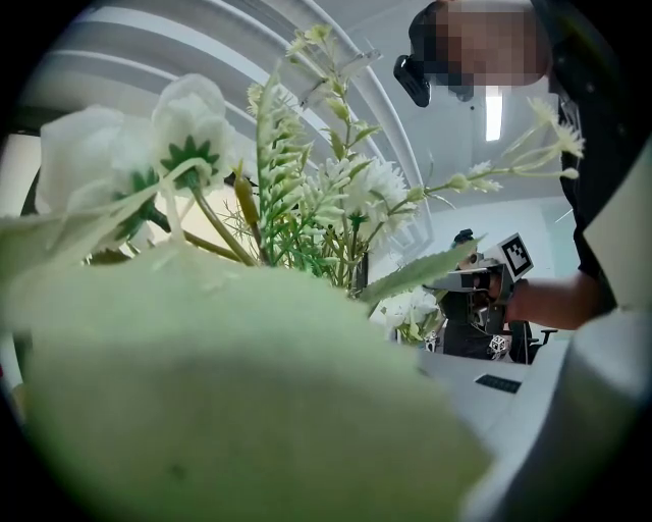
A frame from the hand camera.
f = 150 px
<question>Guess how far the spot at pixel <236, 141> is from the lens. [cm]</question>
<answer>About 48.9 cm</answer>
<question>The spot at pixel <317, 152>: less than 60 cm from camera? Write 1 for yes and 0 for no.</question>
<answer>0</answer>
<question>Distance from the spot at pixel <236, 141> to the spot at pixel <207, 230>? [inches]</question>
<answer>About 16.8 in</answer>
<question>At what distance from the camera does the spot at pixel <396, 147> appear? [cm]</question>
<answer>About 76.9 cm</answer>
